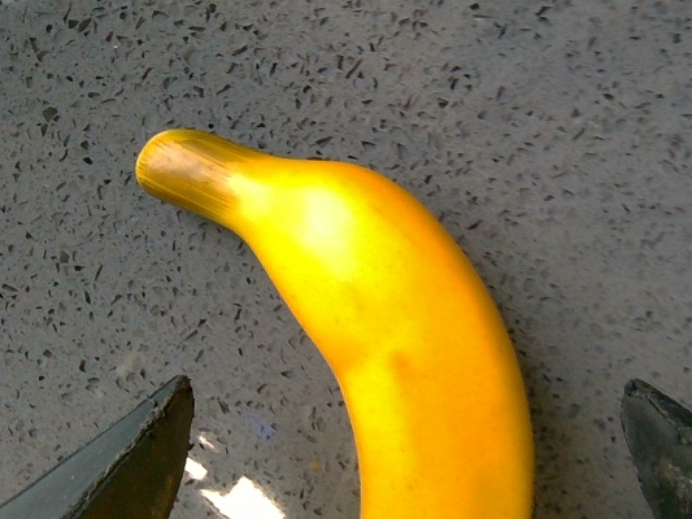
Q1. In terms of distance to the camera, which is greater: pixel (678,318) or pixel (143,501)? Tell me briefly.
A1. Pixel (678,318), I'd say.

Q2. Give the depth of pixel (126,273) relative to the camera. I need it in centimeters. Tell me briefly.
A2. It's about 12.5 cm away.

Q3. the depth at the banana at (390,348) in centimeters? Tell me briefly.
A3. Estimated at 9.0 cm.

